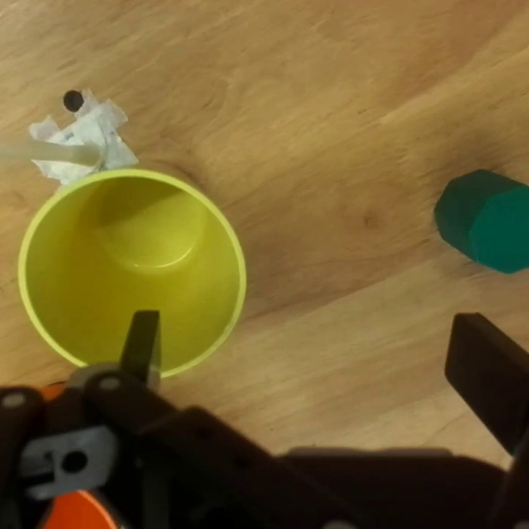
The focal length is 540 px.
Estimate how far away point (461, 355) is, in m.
0.15
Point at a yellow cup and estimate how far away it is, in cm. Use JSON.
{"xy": [132, 272], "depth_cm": 26.7}
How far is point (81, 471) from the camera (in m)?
0.12
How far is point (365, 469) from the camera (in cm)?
9.2
